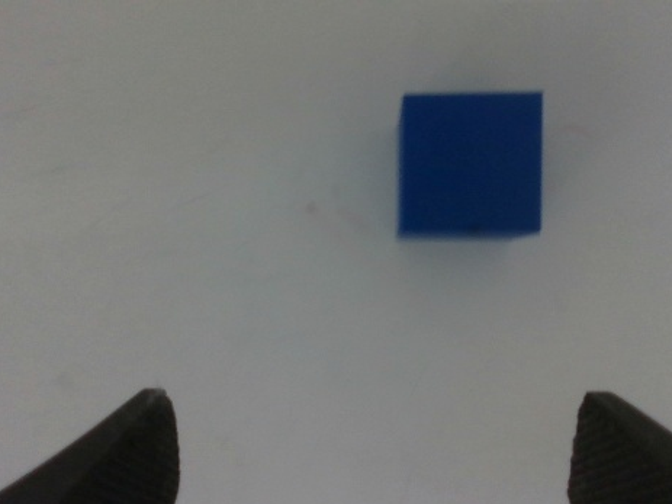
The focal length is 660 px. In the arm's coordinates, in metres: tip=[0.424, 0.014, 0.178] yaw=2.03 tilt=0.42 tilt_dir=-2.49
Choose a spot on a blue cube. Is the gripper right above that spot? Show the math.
Blue cube: pixel (470, 145)
Where the gripper would land: (388, 354)
Offset right in the picture ≈ 0.031 m
Offset up in the picture ≈ 0.081 m
Picture right, in the arm's axes = (cos(yaw), sin(yaw)) = (cos(2.03), sin(2.03)) = (-0.443, 0.896)
Picture up, in the arm's axes = (-sin(yaw), cos(yaw)) = (-0.896, -0.443)
Move = offset right × picture right + offset up × picture up = 0.031 × (-0.443, 0.896) + 0.081 × (-0.896, -0.443) = (-0.086, -0.008) m
New position = tip + move = (0.424, 0.014) + (-0.086, -0.008) = (0.338, 0.006) m
Length of the move = √((-0.086)² + (-0.008)²) = 0.086 m
Lined up (within 0.02 m)? 0.086 ≥ 0.02, so no
